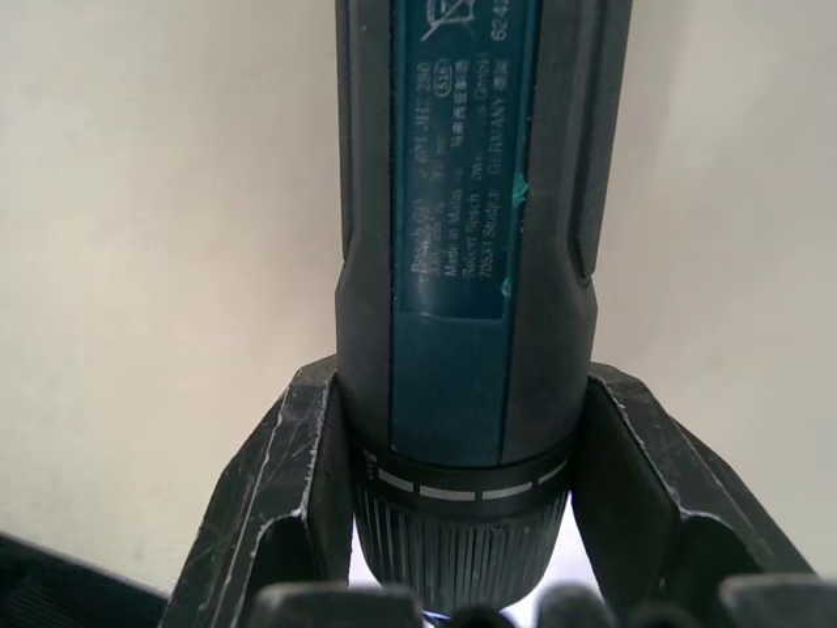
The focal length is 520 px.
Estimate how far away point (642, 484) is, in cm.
6.4
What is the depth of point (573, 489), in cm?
8.8
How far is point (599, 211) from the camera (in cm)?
6.7
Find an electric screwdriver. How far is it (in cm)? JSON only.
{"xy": [480, 104], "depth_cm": 5.8}
